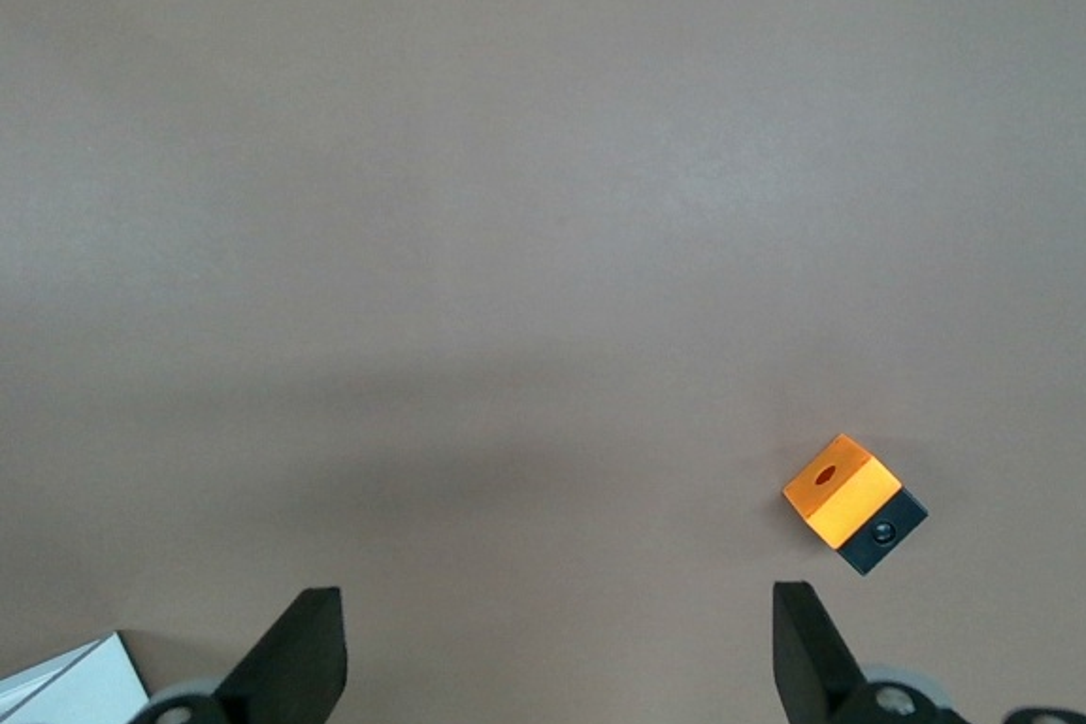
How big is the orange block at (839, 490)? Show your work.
Physical size ≈ 7.1 cm
Edge pixels: (807, 523), (874, 456)
Apparent size = √((874 − 807)² + (523 − 456)²) = 95 px
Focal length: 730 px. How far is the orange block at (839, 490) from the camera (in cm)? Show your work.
Distance from the camera = focal length × physical size / apparent size = 730 × 7.1 / 95 = 54.6 cm
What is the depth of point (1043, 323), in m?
0.609
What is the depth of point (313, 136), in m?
0.585
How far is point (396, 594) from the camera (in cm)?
63.1
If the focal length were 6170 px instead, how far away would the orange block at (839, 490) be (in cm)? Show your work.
Distance from the camera = focal length × physical size / apparent size = 6170 × 7.1 / 95 = 461.1 cm
